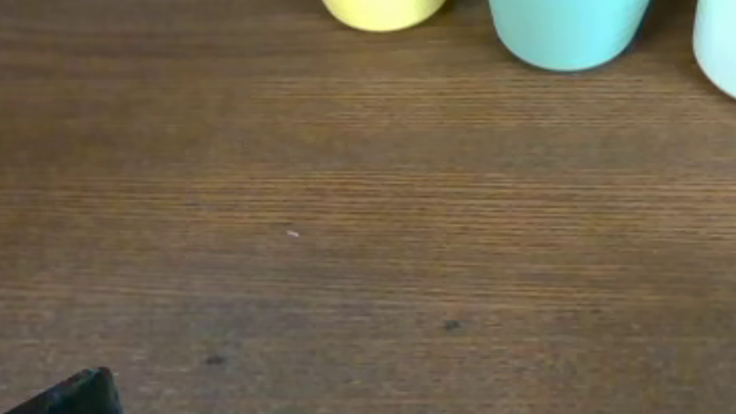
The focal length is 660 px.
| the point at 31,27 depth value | 12.5 in |
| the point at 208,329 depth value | 9.0 in |
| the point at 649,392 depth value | 7.5 in |
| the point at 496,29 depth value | 10.0 in |
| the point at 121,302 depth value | 9.5 in |
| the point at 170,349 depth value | 9.0 in |
